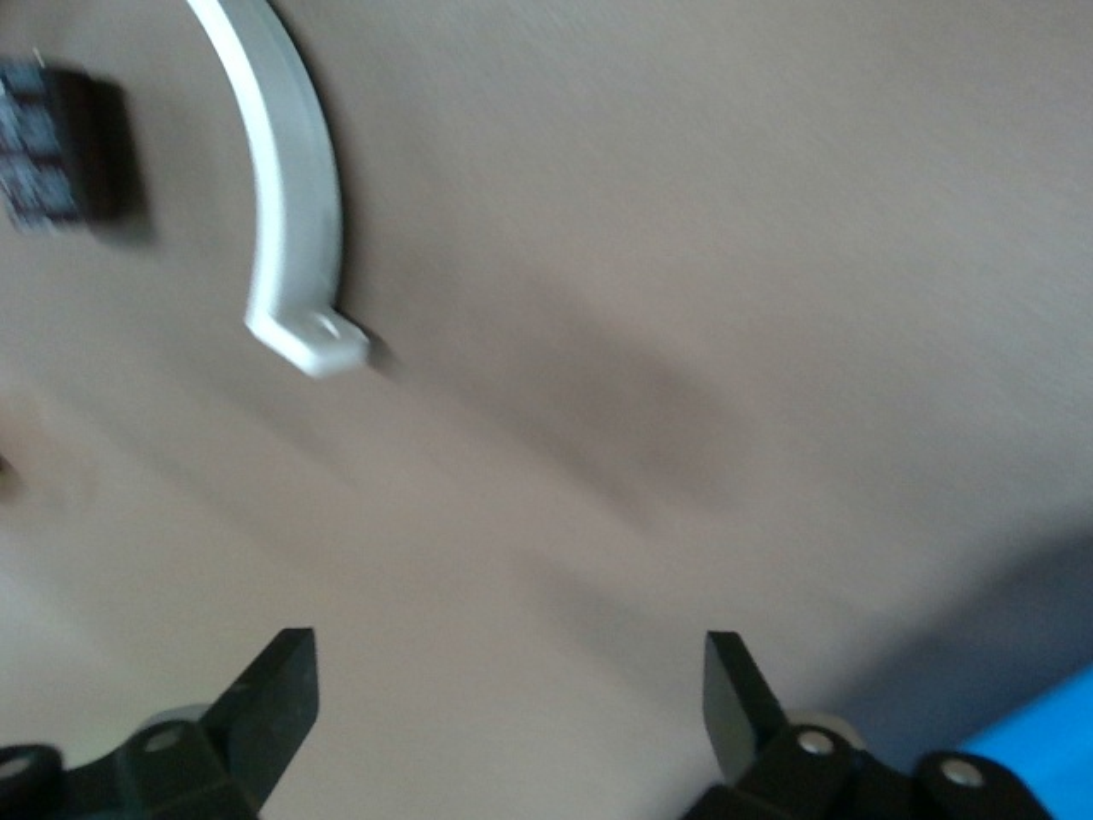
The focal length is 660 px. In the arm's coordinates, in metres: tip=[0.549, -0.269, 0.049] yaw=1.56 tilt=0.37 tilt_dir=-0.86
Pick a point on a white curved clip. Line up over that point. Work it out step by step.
White curved clip: at (280, 190)
Going straight down, the gripper lands at: (566, 557)
Offset right in the picture ~ -0.070 m
Offset up in the picture ~ 0.113 m
Picture right, in the arm's axes = (cos(yaw), sin(yaw)) = (cos(1.56), sin(1.56)) = (0.011, 1.000)
Picture up, in the arm's axes = (-sin(yaw), cos(yaw)) = (-1.000, 0.011)
Move = offset right * picture right + offset up * picture up = -0.070 * (0.011, 1.000) + 0.113 * (-1.000, 0.011) = (-0.114, -0.069) m
New position = tip + move = (0.549, -0.269) + (-0.114, -0.069) = (0.435, -0.338) m
Length of the move = sqrt((-0.114)**2 + (-0.069)**2) = 0.133 m
Lined up before the move (within 0.02 m)? 0.133 >= 0.02, so no
